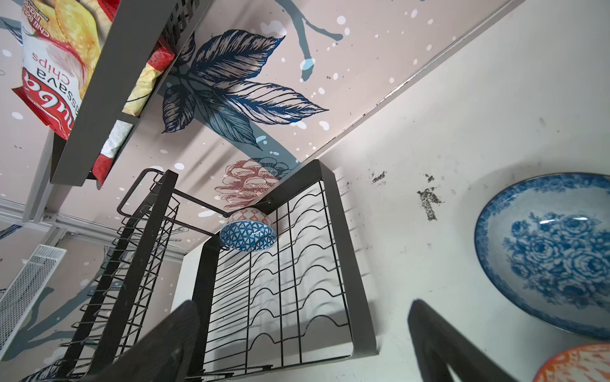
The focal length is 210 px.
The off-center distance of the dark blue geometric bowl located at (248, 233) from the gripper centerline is 0.114 m to the left.
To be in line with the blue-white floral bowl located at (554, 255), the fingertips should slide 0.235 m to the right.
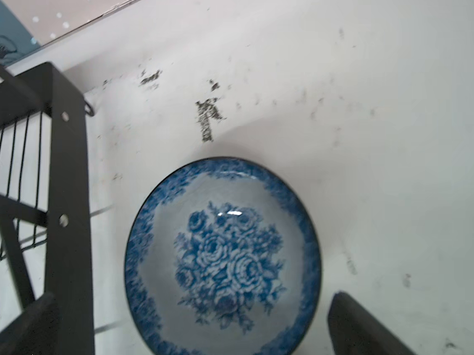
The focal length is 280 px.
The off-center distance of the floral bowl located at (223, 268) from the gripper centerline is 0.023 m to the right.
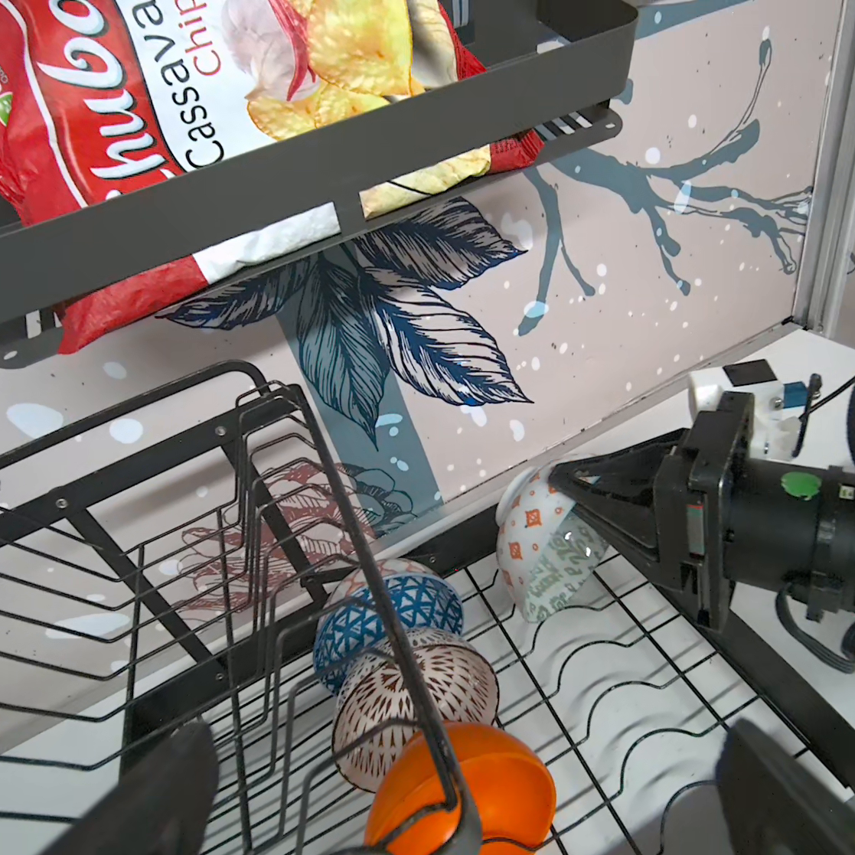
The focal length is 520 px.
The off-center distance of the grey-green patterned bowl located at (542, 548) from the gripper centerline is 0.050 m to the right.
